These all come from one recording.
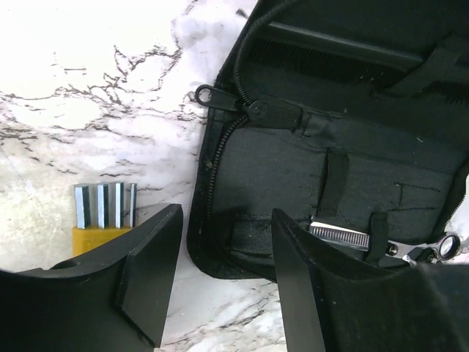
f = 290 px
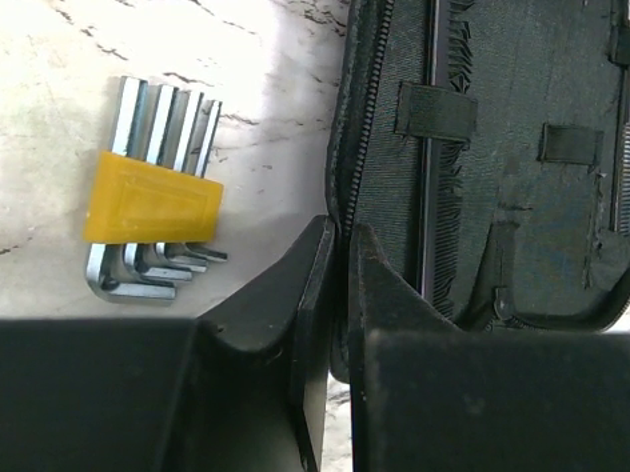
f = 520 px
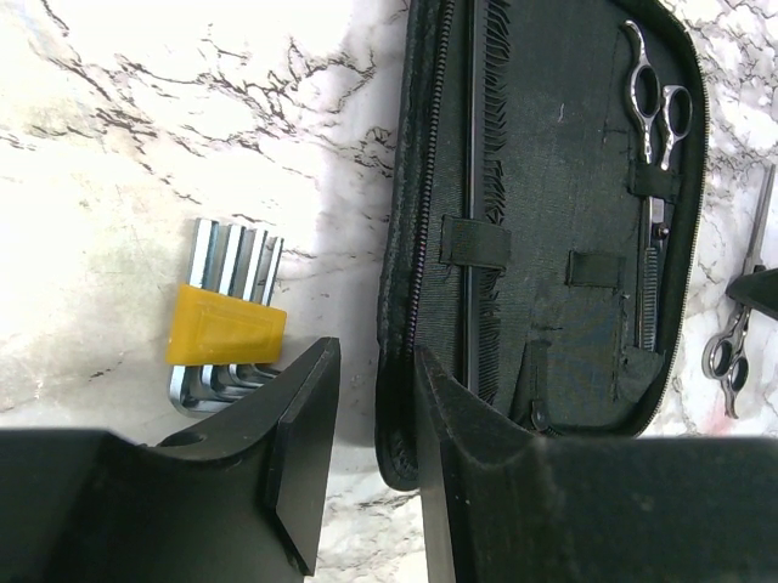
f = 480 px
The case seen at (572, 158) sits 5 in from the gripper's fingertips.
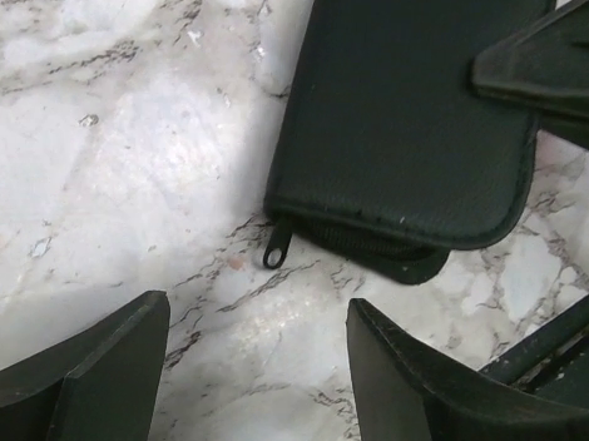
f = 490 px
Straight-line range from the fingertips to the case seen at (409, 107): 4 in.
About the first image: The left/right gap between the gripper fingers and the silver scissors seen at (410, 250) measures 5 in right.
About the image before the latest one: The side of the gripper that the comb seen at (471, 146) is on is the right.
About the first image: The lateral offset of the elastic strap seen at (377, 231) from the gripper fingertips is 4 in right.
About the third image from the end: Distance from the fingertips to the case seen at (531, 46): 4 in.
